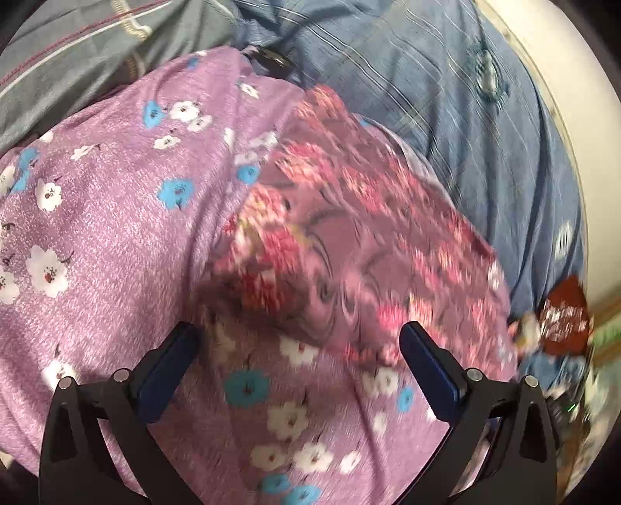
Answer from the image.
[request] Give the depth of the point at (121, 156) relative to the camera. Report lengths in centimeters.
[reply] About 10.8 cm.
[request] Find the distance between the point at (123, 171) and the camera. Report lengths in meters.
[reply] The depth is 0.106 m.
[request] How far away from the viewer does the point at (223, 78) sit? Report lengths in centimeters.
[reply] Approximately 16.8 cm.
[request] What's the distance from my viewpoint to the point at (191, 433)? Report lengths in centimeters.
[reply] Estimated at 7.6 cm.
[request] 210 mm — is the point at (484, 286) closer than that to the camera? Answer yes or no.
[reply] No
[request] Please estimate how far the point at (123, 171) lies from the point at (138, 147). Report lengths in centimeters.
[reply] I get 2.4 cm.
